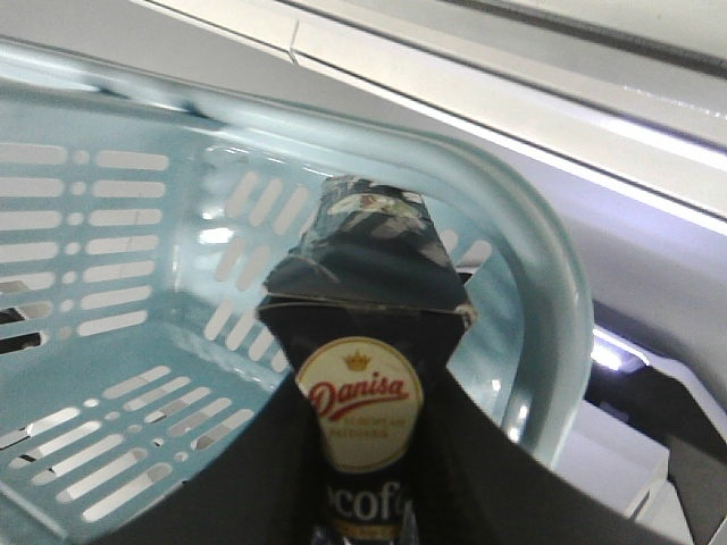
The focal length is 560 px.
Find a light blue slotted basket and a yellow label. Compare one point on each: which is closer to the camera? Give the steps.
Light blue slotted basket: at (155, 195), depth ≈ 33.0 cm
Yellow label: at (361, 386), depth ≈ 9.5 cm
Comparison: 9.5 < 33.0
Closer: yellow label
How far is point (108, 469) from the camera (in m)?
0.28
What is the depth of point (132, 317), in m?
0.35
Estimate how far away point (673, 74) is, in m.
0.23
